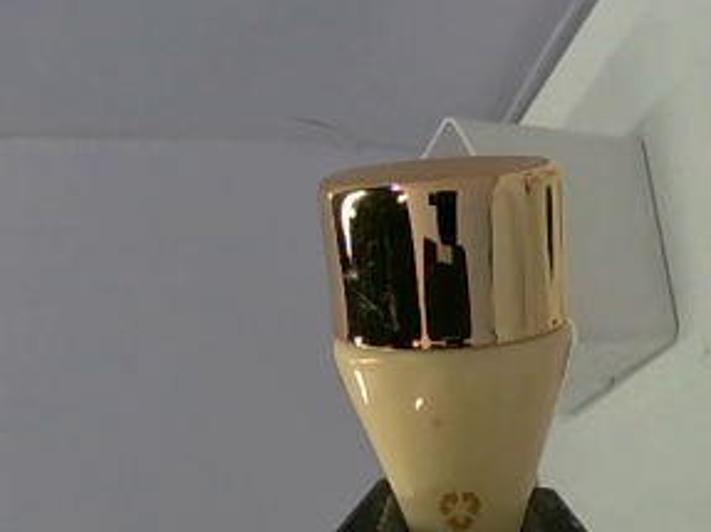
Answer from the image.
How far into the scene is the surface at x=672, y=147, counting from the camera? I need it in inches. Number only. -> 23.4
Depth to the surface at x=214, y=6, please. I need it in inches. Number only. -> 29.1
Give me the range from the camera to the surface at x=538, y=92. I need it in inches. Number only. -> 32.9
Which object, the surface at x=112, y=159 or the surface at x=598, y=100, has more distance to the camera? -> surface at x=112, y=159
